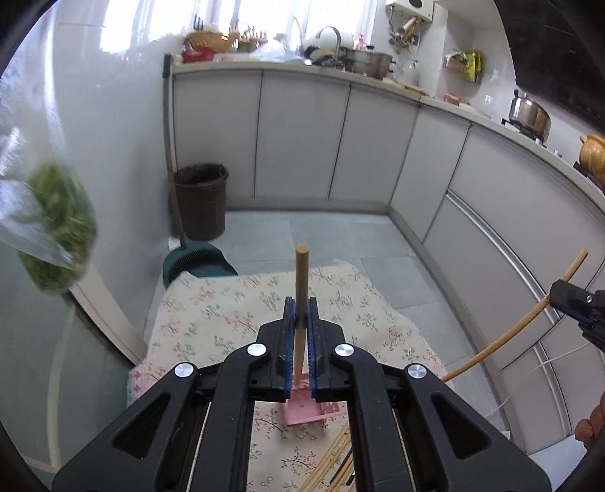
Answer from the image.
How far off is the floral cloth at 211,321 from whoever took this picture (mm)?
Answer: 430 millimeters
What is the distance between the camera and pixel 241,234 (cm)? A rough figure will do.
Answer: 109 centimeters
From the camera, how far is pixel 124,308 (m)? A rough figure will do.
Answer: 0.52 meters
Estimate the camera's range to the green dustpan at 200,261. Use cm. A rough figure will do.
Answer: 83 centimeters
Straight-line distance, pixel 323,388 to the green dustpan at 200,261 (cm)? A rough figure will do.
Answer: 86 centimeters
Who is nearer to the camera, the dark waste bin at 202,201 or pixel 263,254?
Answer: the dark waste bin at 202,201
